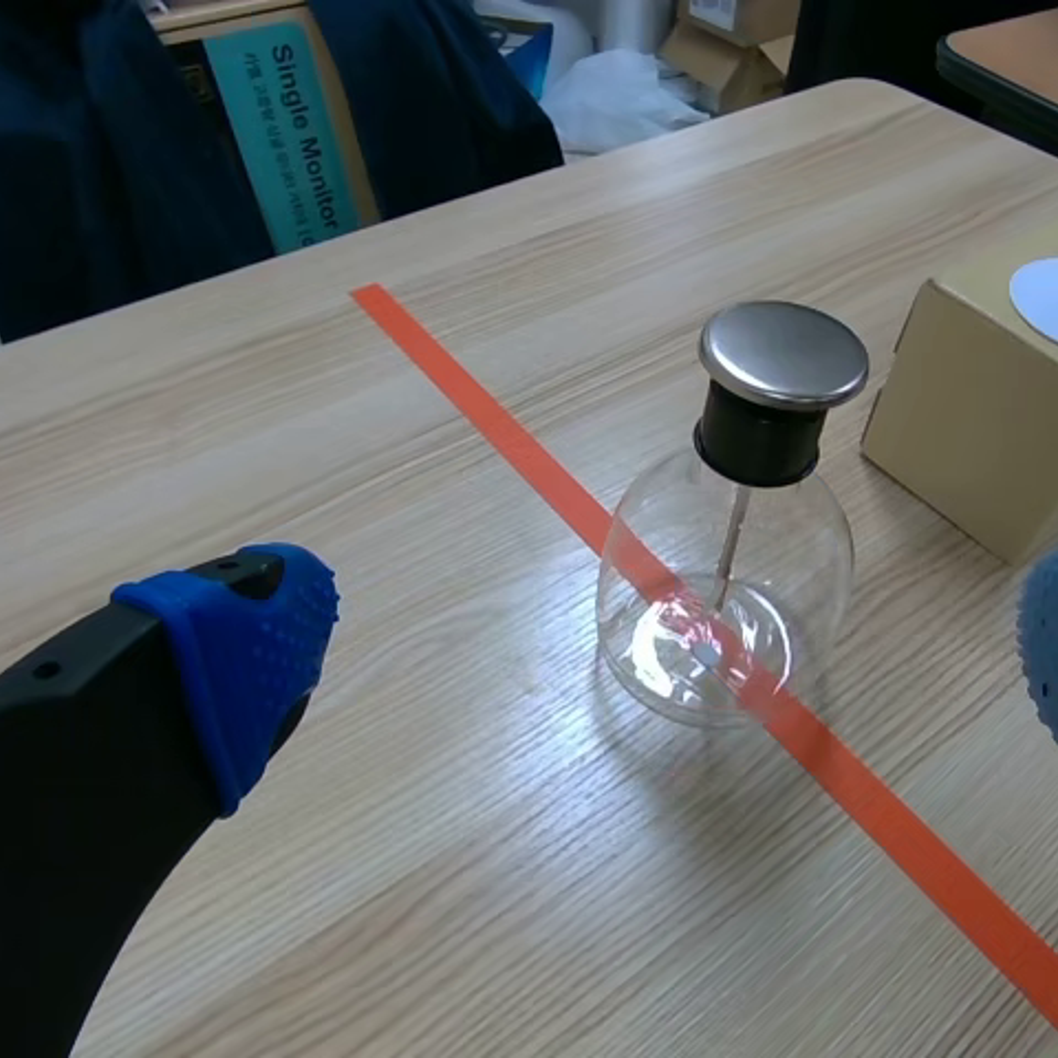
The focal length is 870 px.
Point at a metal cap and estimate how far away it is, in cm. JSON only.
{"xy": [776, 353], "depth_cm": 24.5}
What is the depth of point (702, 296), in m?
0.527
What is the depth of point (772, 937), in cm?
29.1
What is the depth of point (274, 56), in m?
0.537
